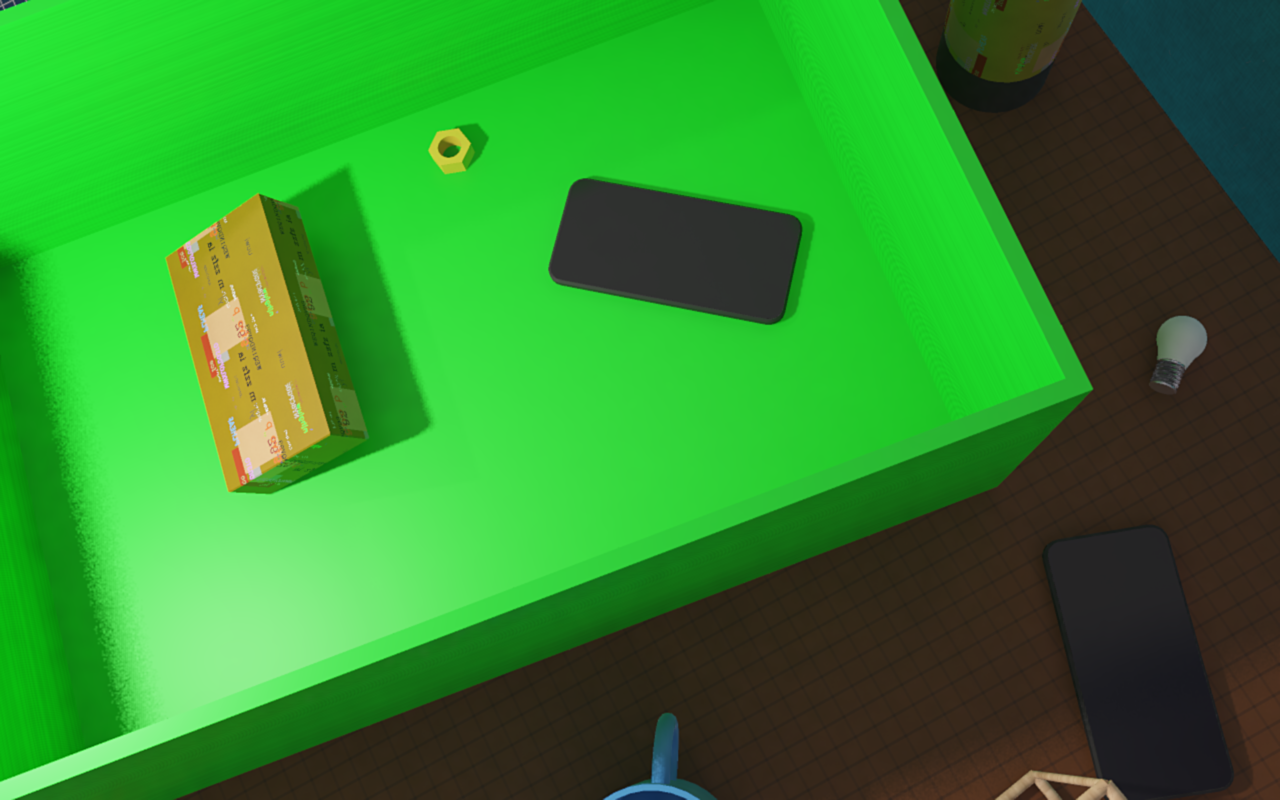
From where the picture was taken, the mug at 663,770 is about 637mm away.
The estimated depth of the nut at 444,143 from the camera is 838mm.
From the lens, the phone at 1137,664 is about 707mm away.
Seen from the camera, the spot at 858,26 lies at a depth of 649mm.
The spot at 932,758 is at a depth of 711mm.
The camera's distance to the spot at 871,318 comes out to 784mm.
